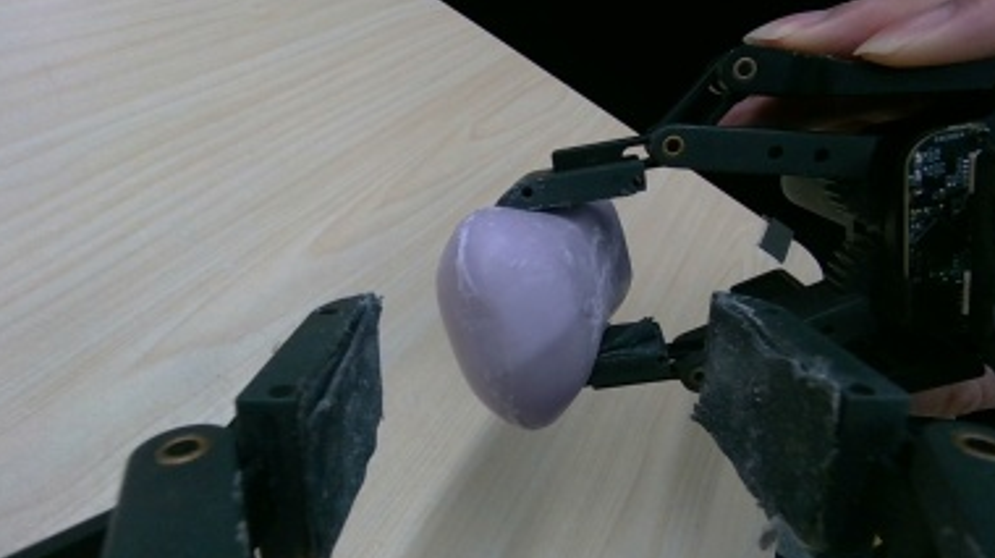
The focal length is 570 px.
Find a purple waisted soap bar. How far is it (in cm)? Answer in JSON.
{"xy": [532, 281], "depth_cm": 12.4}
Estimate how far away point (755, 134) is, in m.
0.133
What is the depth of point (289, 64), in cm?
34.6
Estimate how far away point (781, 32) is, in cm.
13.6
